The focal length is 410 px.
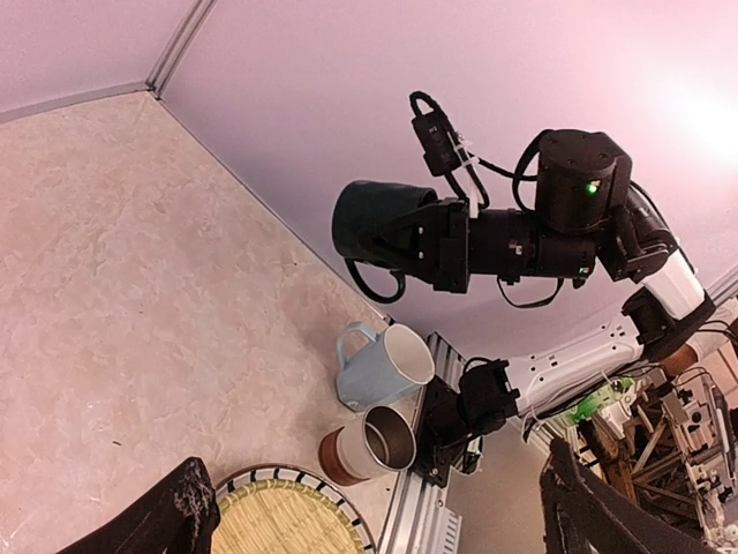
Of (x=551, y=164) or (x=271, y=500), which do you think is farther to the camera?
(x=271, y=500)

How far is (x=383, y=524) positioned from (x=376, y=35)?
2.214ft

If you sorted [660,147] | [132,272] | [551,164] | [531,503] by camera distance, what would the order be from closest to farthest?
[551,164], [132,272], [660,147], [531,503]

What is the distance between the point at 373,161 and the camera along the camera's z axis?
64.5cm

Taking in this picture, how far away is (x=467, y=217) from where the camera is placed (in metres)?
0.312

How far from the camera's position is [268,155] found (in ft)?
2.248

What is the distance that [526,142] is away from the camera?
0.569 m

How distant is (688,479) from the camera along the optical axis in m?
2.104

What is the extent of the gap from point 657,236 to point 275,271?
47.6 cm

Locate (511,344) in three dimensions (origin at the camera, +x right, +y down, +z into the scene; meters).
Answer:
(0.276, 0.130, 0.758)

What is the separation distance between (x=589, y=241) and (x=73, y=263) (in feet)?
1.596

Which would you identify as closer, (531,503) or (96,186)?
(96,186)

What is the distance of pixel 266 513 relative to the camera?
0.311m

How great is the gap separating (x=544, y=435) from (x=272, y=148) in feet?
2.777

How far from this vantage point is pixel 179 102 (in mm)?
680

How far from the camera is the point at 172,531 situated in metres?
0.071

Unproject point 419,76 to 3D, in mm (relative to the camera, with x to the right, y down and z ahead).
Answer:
(74, -304, 564)

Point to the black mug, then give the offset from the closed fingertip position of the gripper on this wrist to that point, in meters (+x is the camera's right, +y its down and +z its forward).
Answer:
[375,219], offset (0.003, -0.100, 0.249)
